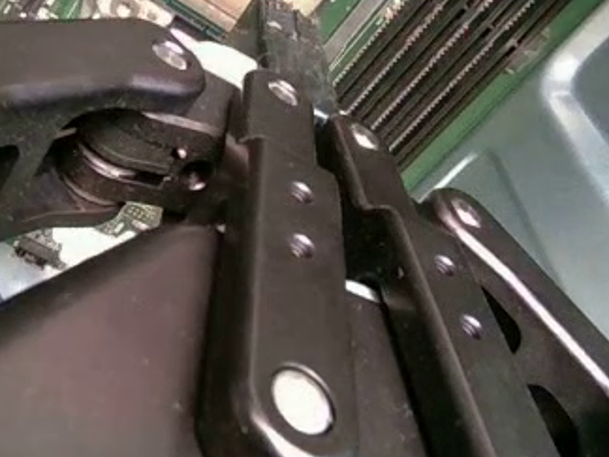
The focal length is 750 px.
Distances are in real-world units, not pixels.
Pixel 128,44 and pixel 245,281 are 48 mm apart.
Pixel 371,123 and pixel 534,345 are 137 mm apart.
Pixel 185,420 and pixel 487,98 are 196 mm apart.
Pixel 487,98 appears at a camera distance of 243 mm.
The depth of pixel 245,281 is 78 mm.
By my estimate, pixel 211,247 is 90 mm from the camera.
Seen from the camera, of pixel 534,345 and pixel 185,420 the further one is pixel 534,345.
